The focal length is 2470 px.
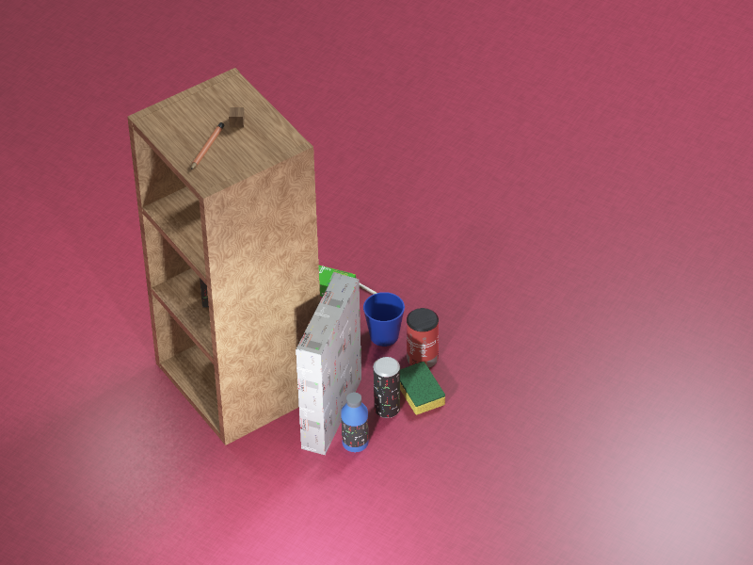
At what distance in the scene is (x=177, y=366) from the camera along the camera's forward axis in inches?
200.52

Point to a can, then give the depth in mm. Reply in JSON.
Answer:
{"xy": [387, 387], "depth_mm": 4939}

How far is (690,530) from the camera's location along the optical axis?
4.802 meters

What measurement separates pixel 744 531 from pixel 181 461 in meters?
1.122

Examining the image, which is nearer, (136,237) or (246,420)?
(246,420)

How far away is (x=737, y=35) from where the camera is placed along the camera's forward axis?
5823 mm

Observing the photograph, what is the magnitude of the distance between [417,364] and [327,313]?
0.337m

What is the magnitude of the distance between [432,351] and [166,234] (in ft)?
2.177

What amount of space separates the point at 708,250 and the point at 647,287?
17.7 centimetres

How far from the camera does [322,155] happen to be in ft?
18.221

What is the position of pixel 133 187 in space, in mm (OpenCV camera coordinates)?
(-541, -211, 5490)

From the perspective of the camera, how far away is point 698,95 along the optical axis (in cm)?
567.8

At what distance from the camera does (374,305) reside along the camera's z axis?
5.145 m

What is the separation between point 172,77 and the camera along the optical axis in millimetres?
5745

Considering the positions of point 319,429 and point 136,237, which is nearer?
point 319,429

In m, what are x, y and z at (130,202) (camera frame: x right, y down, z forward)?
(-0.544, -0.176, 5.457)

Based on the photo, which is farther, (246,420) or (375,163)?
(375,163)

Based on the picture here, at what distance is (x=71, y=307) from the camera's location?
206.23 inches

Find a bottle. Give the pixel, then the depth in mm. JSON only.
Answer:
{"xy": [354, 424], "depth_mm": 4888}
